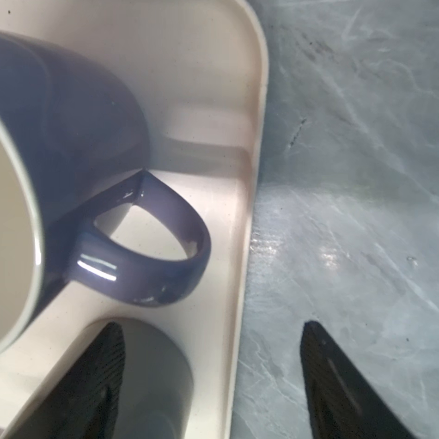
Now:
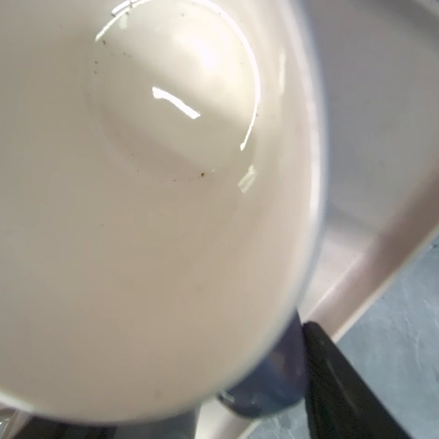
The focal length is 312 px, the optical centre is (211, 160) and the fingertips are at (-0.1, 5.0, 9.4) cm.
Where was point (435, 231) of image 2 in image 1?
[259, 126]
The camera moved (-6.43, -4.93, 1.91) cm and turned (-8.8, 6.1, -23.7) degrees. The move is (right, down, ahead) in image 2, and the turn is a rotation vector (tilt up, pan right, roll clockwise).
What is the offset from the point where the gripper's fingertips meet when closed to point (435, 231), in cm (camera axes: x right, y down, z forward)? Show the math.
In image 1: (259, 126)
Lens distortion: small
Without the rotation = (259, 126) rotated by (8.8, -6.1, 23.7) degrees = (247, 94)
Parallax in x = 247 - 435 = -188 px
Pixels from centre = 247 - 211 = 36 px
Depth = (focal length * move right - pixels from centre * move ahead) / parallax = (312 * (-6.43) - 36 * 1.91) / (-188) = (-2006.16 - 68.76) / (-188) = -2074.92 / (-188) = 11.0 cm
Right of the camera = (x - centre x) * depth / focal length = (435 - 211) * 11.0 / 312 = 7.9 cm
Down from the camera = (y - centre y) * depth / focal length = (231 - 160) * 11.0 / 312 = 2.5 cm
From the fingertips = (right, down, depth) - fingertips = (7.9, 2.5, 11.0) - (-0.1, 5.0, 9.4) = (8.0, -2.5, 1.6) cm
Between the fingers? no
